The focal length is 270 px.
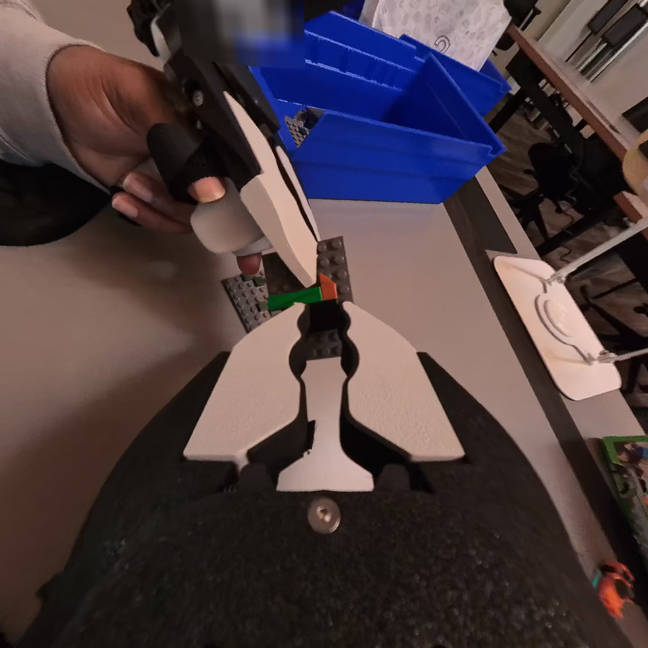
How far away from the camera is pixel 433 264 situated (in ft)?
1.19

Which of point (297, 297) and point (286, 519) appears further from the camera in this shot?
point (297, 297)

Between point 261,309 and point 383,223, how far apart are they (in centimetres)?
22.1

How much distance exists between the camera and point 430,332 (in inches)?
12.05

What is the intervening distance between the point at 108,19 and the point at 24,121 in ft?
1.07

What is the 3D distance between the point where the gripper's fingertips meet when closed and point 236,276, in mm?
126

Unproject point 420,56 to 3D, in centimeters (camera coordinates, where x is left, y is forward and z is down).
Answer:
(-15.2, 43.0, -42.4)

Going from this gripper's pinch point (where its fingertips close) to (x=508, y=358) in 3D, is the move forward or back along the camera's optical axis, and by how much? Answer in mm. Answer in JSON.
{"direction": "forward", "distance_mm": 194}

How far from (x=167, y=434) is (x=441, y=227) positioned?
0.44 metres

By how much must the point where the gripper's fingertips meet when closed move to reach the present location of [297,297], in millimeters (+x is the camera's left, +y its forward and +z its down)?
(15, 4, -6)

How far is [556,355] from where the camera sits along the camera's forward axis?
14.67 inches

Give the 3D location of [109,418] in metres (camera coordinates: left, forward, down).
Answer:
(0.132, 0.168, 0.058)

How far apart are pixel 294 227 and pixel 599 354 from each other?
0.49 meters

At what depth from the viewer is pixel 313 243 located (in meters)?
0.14

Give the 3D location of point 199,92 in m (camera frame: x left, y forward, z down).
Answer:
(0.051, 0.113, -0.096)

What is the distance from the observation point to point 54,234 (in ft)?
0.64

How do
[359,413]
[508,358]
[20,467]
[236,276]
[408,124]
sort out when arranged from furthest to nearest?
[408,124], [508,358], [236,276], [20,467], [359,413]

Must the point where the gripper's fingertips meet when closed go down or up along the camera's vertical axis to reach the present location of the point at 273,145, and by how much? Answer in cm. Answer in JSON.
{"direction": "up", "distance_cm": 9.5}

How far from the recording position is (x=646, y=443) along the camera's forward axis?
0.30 metres

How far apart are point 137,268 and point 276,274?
0.14 metres

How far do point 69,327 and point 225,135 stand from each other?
0.541ft

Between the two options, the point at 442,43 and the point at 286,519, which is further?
the point at 442,43

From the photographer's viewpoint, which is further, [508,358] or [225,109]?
[508,358]

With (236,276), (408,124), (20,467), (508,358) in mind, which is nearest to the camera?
(20,467)

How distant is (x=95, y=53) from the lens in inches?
5.26

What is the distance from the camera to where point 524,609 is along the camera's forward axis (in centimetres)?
3.9

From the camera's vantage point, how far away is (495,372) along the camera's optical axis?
31.8 centimetres
